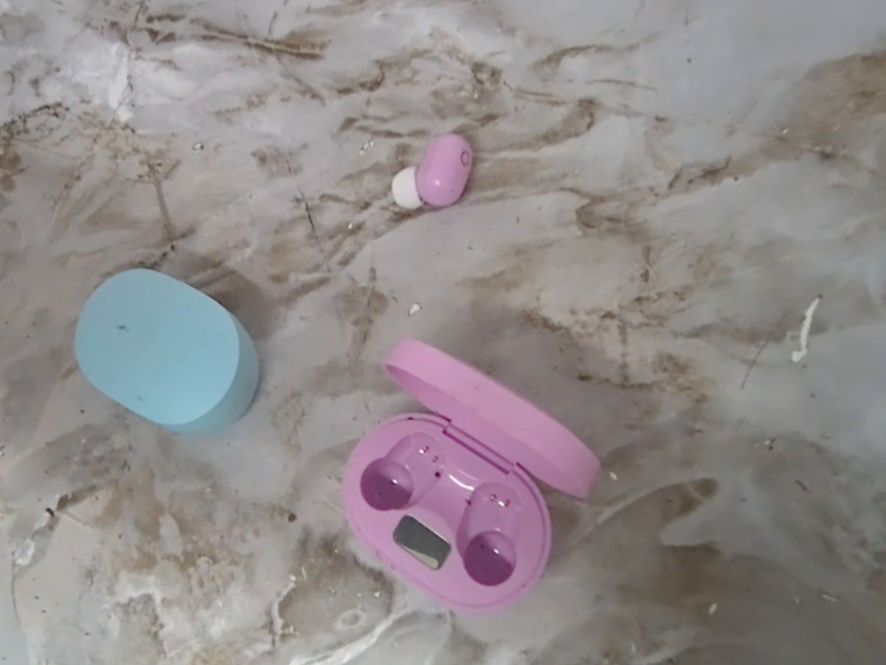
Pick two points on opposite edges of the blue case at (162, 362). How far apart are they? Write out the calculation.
Real size ≈ 4.0 cm
Edges: (137, 414), (199, 290)
Size in pixels = √((199 − 137)² + (414 − 290)²) = 139 px
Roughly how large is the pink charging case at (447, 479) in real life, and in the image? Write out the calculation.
Real size ≈ 5.6 cm
Edges: (370, 433), (550, 541)
Size in pixels = √((550 − 370)² + (541 − 433)²) = 210 px
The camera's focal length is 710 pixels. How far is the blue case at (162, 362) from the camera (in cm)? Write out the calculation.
Depth = focal length × real size / size in pixels = 710 × 4.0 / 139 = 20.4 cm
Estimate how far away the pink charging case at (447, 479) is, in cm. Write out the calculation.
Depth = focal length × real size / size in pixels = 710 × 5.6 / 210 = 18.9 cm
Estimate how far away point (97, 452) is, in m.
0.243
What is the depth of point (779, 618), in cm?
18.4
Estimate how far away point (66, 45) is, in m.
0.290
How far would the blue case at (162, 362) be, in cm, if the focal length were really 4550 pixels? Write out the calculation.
Depth = focal length × real size / size in pixels = 4550 × 4.0 / 139 = 130.9 cm
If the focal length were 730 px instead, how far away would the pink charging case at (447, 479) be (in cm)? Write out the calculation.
Depth = focal length × real size / size in pixels = 730 × 5.6 / 210 = 19.5 cm
